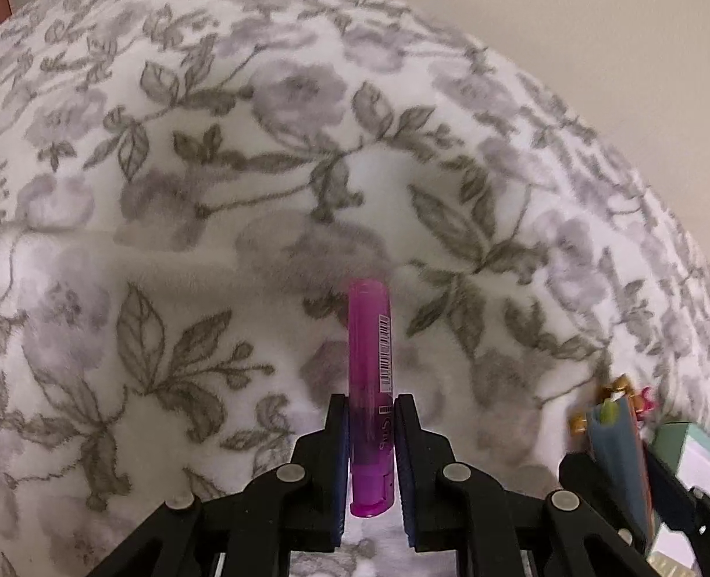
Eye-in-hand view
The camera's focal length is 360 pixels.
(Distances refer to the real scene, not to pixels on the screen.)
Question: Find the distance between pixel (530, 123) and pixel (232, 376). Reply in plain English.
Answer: Straight line: 10.9 in.

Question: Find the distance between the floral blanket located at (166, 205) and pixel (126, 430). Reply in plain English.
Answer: Straight line: 4.4 in.

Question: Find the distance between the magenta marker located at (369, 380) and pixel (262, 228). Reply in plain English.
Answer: Straight line: 3.8 in.

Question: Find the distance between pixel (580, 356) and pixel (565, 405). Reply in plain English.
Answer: Straight line: 1.3 in.

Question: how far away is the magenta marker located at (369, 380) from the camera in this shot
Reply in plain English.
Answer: About 4.4 in from the camera.

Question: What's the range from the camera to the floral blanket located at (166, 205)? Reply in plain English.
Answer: The camera is 6.4 in from the floral blanket located at (166, 205).

